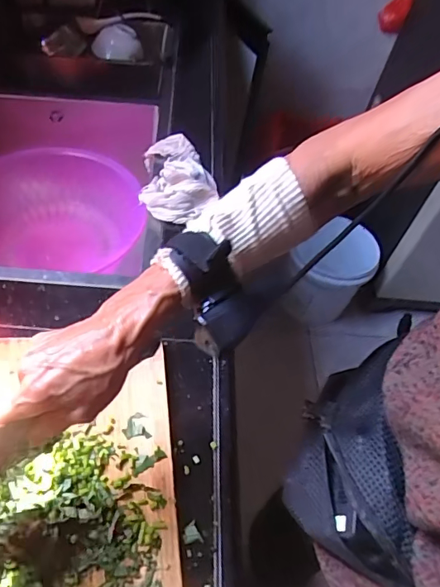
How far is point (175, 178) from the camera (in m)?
0.72
